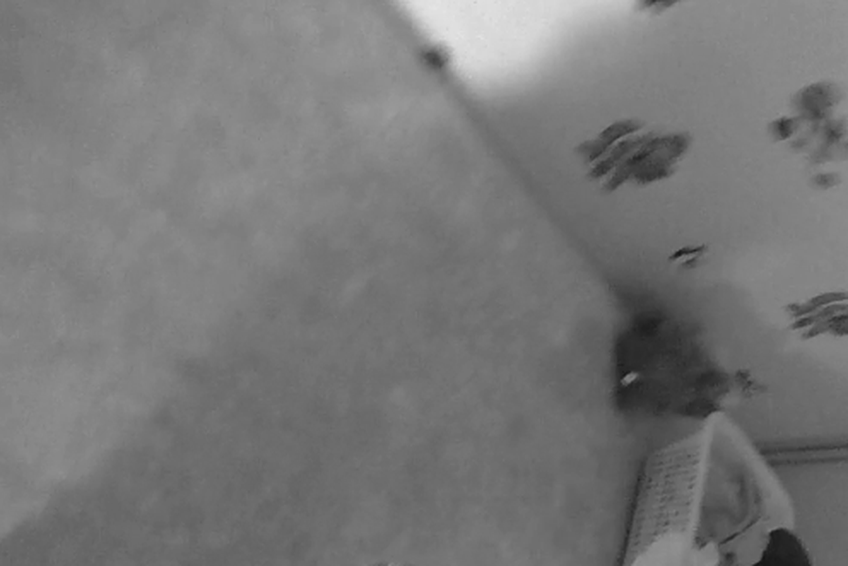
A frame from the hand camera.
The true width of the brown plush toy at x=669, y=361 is 13.5 centimetres.
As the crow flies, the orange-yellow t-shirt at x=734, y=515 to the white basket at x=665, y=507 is 7.5 centimetres.
